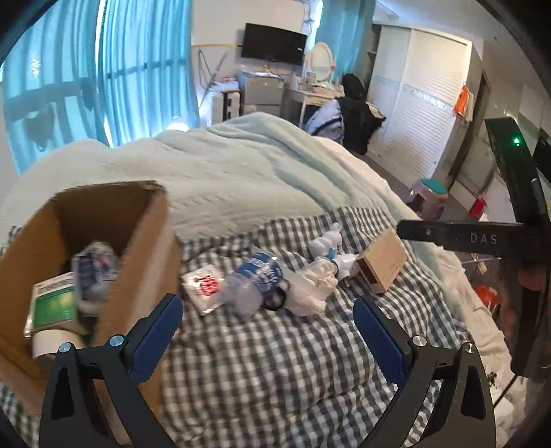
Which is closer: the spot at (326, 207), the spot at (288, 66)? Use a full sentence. Between the spot at (326, 207) and the spot at (288, 66), the one that comes first in depth is the spot at (326, 207).
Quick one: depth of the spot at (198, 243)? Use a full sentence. Measured from the camera, the spot at (198, 243) is 0.343 metres away.
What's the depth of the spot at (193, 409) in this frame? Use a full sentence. The picture puts the spot at (193, 409) at a depth of 0.178 metres.
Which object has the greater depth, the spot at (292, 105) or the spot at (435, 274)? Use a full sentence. Measured from the camera, the farther of the spot at (292, 105) and the spot at (435, 274) is the spot at (292, 105).
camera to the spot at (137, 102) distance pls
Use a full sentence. Measured from the camera, the spot at (137, 102) is 1.534 metres away.
